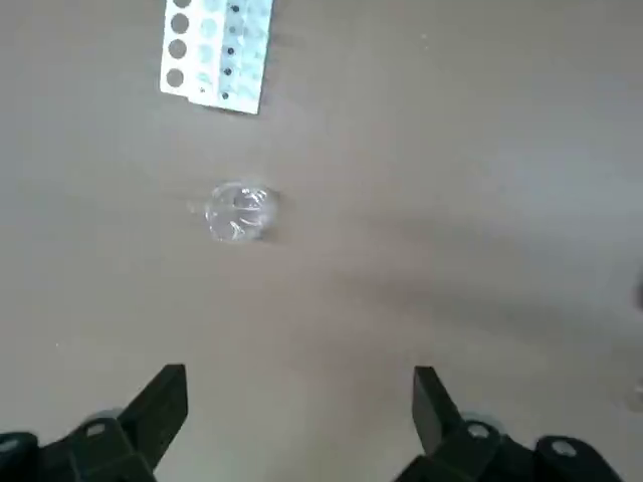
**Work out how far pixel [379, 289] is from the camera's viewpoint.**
Roughly 60.1 cm

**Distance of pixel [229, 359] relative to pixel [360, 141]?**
Roughly 40.3 cm

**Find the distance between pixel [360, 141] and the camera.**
Roughly 56.0 cm

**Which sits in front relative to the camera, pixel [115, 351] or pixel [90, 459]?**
Pixel [90, 459]

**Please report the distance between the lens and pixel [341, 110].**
Roughly 55.4 cm

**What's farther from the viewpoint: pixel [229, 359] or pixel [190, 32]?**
Pixel [229, 359]

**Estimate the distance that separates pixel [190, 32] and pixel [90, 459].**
Roughly 48.4 cm

